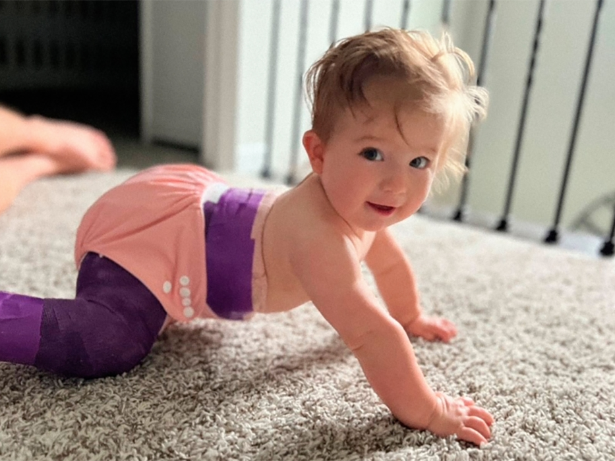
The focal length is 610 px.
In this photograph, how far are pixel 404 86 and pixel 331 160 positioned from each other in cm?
10

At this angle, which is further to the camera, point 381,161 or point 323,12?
point 323,12

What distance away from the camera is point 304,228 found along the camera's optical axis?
625 millimetres

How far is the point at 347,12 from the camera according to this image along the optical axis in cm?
199

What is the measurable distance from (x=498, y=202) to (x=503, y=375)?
1.95m

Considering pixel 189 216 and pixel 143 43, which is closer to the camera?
pixel 189 216

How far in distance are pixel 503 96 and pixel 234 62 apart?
4.05 feet

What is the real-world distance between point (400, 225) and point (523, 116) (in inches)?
15.1

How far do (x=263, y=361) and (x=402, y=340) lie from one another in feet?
0.65

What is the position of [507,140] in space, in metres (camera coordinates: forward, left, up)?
(2.50, -0.81, 0.36)

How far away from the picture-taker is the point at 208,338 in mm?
768

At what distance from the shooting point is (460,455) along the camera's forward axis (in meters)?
0.57

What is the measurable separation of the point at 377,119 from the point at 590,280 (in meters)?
0.72

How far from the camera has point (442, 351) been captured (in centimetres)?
78

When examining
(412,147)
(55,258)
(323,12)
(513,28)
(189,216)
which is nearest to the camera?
(412,147)

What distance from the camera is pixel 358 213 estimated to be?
2.02ft

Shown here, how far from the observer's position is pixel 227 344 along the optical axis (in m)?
0.76

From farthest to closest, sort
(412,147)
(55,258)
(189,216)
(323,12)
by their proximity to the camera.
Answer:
1. (323,12)
2. (55,258)
3. (189,216)
4. (412,147)

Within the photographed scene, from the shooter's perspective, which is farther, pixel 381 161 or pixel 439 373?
pixel 439 373

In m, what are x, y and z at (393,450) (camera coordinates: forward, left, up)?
(0.58, -0.08, -0.21)

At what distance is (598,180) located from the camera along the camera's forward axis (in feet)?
7.60

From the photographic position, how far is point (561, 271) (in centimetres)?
114

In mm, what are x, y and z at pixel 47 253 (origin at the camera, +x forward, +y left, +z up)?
(1034, 441, -39)
